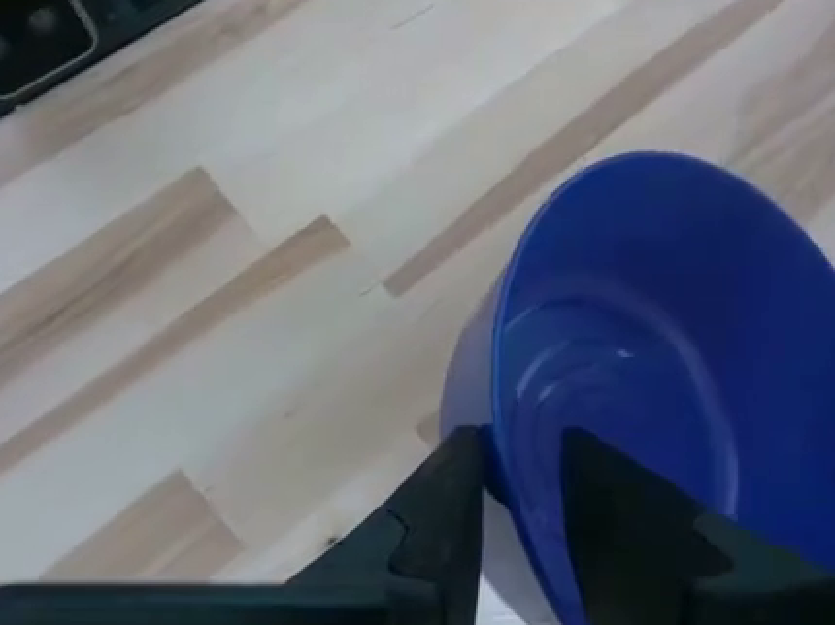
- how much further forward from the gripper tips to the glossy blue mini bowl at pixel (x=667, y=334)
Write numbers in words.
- fifty-two millimetres
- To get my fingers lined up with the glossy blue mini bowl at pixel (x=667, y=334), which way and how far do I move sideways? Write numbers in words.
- right forty-one millimetres
